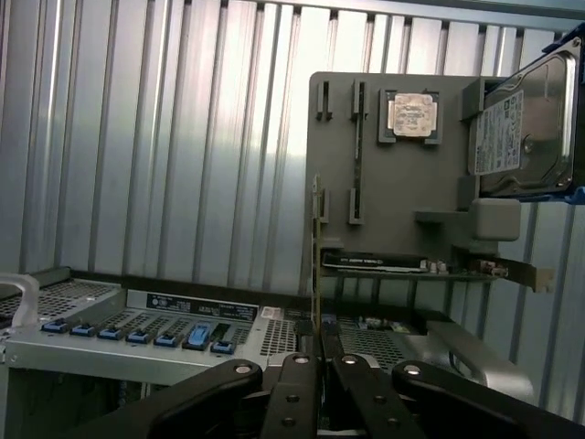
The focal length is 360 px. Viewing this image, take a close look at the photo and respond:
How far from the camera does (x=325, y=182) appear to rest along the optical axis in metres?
0.377

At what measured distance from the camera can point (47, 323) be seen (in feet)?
0.838

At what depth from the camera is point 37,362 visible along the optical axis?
229mm

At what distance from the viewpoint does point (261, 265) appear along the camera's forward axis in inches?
15.24

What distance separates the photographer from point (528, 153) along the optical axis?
0.268 metres

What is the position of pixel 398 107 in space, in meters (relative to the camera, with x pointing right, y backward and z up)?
(0.108, -0.362, 0.118)

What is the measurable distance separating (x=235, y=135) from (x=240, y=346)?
0.222 m

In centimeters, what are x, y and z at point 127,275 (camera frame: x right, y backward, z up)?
(-17.6, -38.6, -5.5)

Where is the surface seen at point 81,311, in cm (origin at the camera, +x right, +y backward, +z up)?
(-17.7, -30.1, -7.4)

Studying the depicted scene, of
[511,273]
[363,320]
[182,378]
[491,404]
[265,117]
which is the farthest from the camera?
[265,117]

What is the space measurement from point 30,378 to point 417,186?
37.2 centimetres

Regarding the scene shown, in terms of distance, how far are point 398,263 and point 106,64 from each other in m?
0.369

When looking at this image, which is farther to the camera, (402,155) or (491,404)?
(402,155)

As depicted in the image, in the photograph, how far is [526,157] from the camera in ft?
0.887

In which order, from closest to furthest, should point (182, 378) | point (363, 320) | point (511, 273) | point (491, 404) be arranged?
point (491, 404) < point (182, 378) < point (511, 273) < point (363, 320)

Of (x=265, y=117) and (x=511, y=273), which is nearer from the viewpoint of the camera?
(x=511, y=273)

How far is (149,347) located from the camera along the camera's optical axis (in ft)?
0.793

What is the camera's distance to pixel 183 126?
15.23 inches

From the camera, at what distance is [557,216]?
15.05 inches

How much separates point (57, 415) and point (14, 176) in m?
0.260

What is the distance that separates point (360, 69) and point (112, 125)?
274 mm

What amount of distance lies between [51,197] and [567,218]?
0.562 meters

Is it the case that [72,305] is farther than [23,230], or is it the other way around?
[23,230]
